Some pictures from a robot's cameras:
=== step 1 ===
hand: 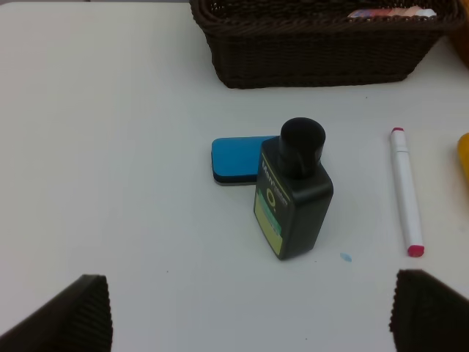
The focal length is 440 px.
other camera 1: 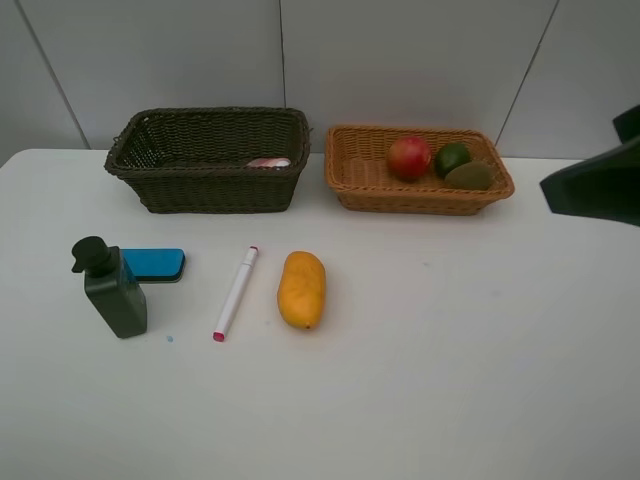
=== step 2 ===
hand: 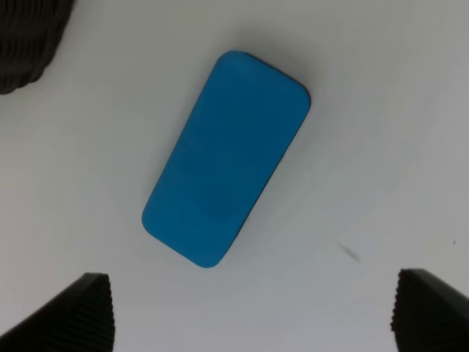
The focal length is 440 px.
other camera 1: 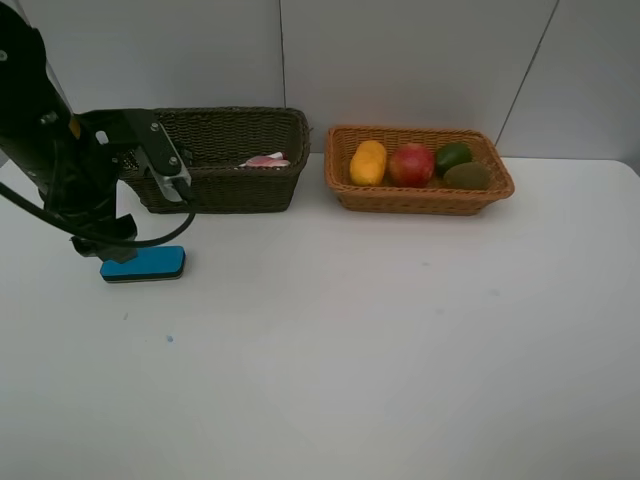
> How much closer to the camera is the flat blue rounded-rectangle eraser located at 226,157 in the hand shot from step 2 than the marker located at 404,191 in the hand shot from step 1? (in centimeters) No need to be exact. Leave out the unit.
21
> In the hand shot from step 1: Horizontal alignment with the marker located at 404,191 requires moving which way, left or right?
right
